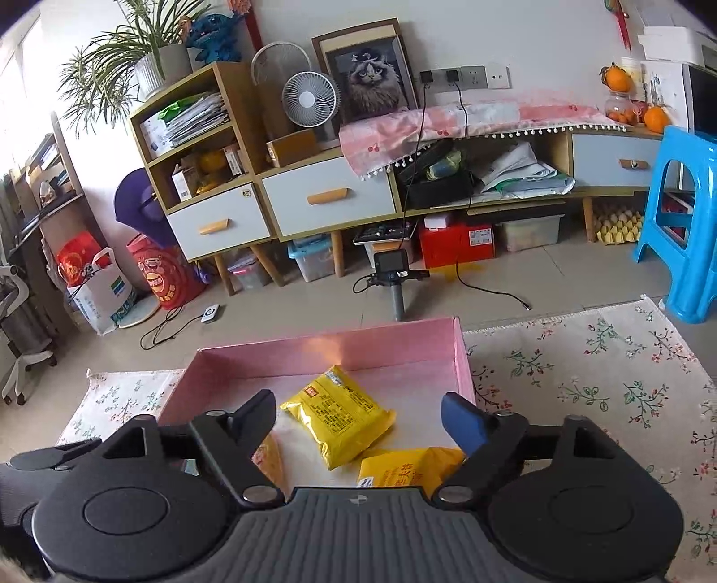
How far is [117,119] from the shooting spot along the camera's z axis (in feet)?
2.897

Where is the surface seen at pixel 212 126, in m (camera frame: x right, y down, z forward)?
(-0.431, -0.556, 0.785)

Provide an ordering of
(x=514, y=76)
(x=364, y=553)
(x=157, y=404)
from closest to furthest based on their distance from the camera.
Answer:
(x=364, y=553), (x=157, y=404), (x=514, y=76)

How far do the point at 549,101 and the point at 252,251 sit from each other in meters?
1.114

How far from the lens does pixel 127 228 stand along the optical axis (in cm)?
131.7

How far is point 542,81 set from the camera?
2.629 feet

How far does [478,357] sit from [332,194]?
2.464 ft

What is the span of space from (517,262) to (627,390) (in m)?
0.808

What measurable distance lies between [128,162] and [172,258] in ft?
1.760

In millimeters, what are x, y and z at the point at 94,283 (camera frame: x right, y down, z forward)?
(-1244, -159, 1187)

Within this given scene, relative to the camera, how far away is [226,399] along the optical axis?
301 mm

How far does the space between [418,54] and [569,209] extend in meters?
0.702

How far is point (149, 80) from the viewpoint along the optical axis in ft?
2.341

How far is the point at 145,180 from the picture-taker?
100.4 centimetres

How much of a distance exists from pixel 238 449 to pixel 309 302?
0.981 meters

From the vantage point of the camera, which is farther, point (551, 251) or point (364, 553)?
point (551, 251)

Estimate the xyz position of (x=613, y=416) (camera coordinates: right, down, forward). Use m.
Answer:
(0.188, 0.074, 0.186)

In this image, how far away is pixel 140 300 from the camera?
1.468m

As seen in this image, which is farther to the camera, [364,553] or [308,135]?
[308,135]

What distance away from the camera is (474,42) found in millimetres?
773

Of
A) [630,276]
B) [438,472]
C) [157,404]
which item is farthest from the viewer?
[630,276]

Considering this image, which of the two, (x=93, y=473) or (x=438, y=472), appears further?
(x=438, y=472)

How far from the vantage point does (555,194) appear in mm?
776
